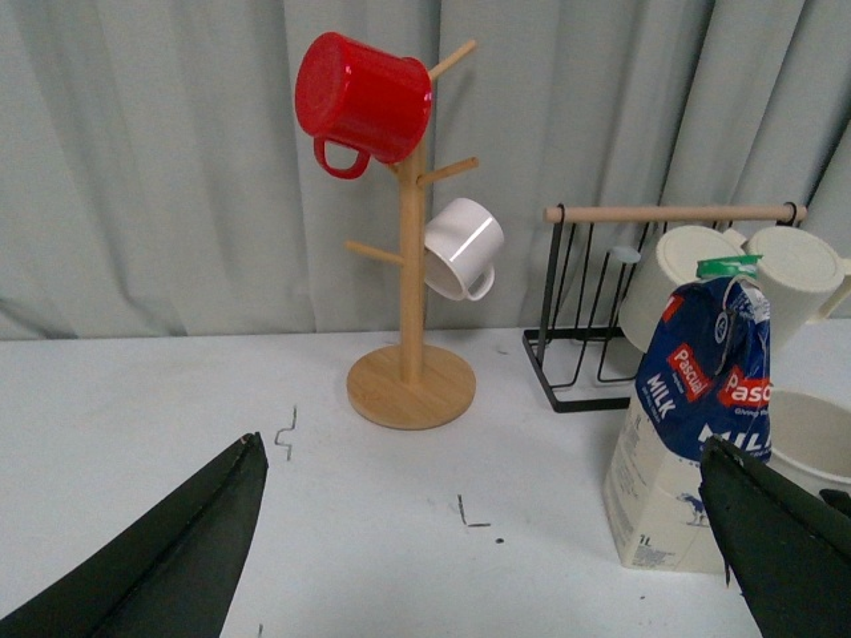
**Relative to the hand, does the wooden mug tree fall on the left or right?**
Left

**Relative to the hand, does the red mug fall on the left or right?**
Left

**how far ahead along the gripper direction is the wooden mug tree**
338 mm

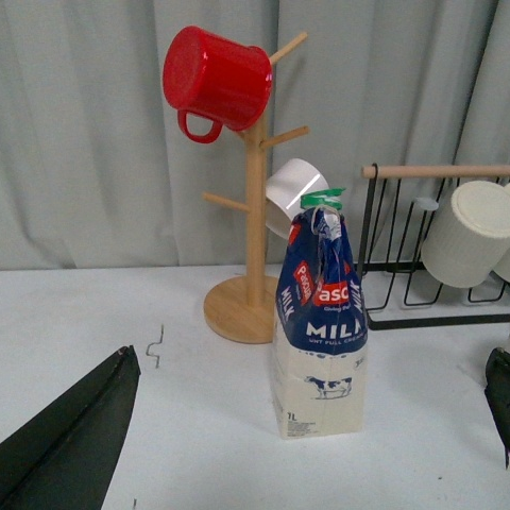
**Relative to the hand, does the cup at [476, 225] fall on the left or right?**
Right

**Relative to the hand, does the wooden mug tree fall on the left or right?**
Left

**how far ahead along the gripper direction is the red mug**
281 mm

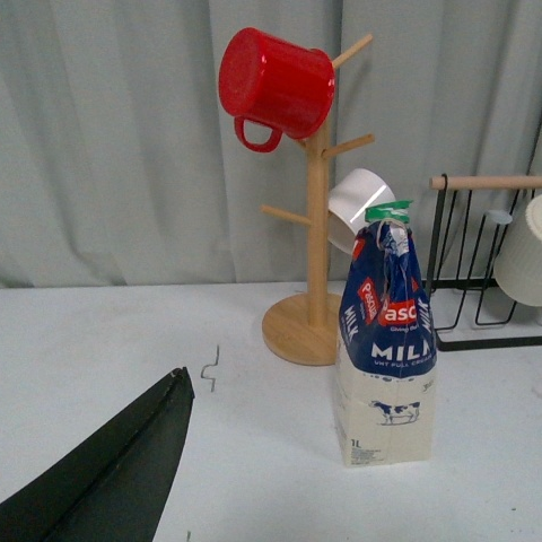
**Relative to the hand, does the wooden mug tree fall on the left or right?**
Left

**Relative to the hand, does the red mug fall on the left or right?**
Left

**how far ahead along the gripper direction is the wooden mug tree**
349 mm

